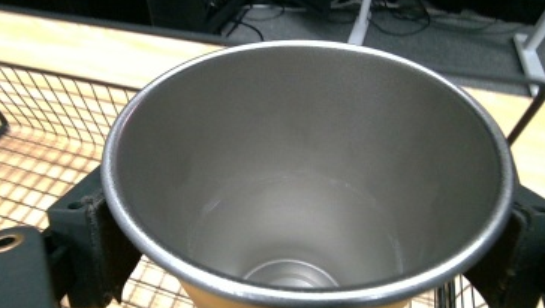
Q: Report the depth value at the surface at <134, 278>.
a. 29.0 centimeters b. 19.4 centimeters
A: b
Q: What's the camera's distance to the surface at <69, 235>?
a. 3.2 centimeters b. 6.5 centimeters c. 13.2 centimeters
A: b
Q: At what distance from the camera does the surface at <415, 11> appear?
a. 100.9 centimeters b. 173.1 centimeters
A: b
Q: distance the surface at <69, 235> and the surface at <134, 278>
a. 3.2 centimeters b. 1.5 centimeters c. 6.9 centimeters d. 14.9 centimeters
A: d
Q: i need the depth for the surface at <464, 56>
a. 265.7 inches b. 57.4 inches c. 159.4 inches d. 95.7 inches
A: b
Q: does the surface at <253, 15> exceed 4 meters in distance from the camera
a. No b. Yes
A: a
